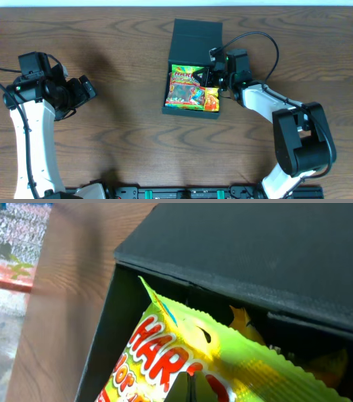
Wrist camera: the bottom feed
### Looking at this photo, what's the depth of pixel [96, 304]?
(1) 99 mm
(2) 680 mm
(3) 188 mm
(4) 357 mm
(4) 357 mm

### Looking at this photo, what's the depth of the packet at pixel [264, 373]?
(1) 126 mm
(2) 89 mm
(2) 89 mm

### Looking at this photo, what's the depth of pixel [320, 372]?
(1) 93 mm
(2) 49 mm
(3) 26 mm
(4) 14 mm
(1) 93 mm

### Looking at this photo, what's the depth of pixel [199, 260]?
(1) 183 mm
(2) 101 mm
(2) 101 mm

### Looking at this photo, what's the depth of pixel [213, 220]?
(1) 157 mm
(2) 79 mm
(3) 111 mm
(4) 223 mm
(3) 111 mm

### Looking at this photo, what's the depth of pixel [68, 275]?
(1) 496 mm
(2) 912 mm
(1) 496 mm

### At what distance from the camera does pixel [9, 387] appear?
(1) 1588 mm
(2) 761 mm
(2) 761 mm

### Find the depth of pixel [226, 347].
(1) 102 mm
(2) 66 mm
(1) 102 mm

